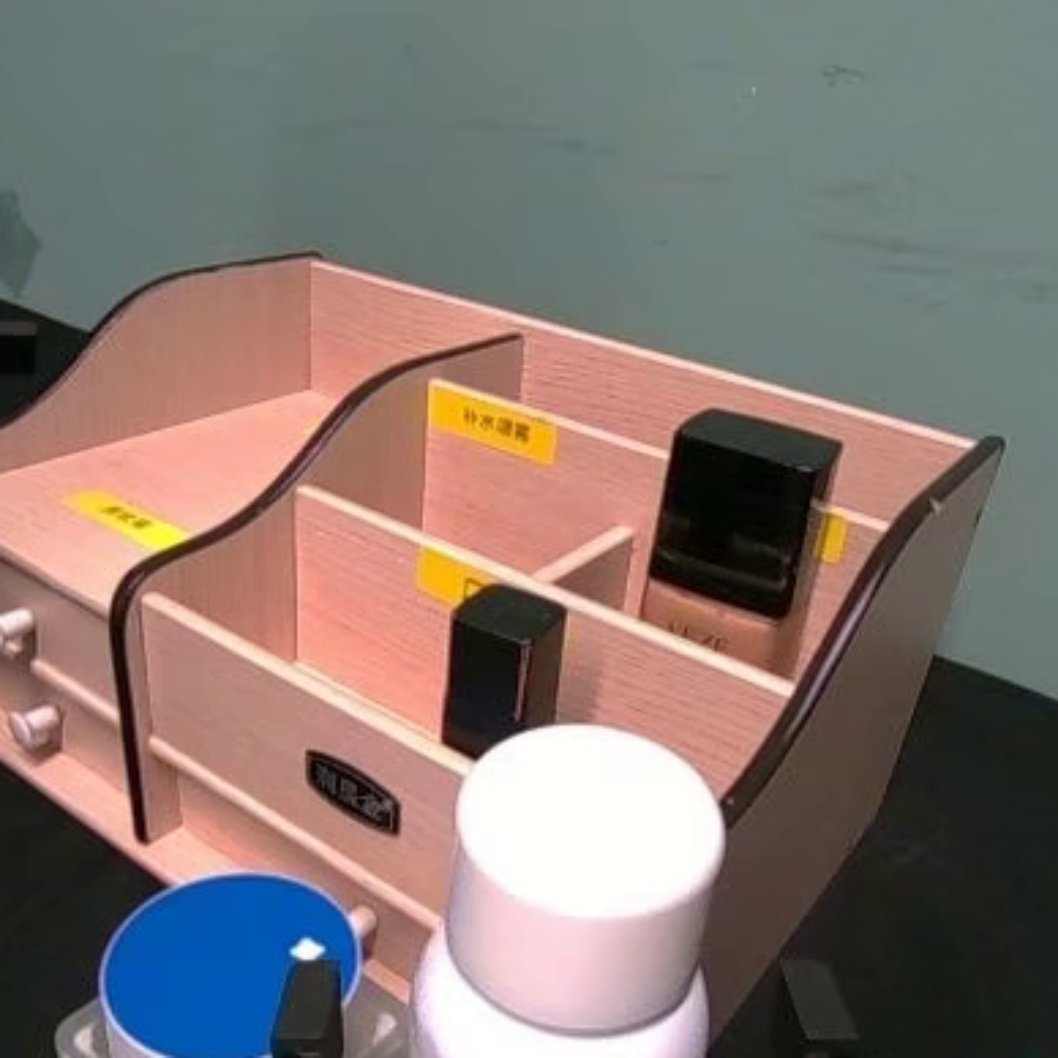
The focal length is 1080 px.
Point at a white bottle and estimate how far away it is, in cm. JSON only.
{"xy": [560, 1002], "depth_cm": 13.4}
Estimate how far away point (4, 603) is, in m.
0.331
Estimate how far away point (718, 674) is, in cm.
24.9
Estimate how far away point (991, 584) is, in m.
0.465
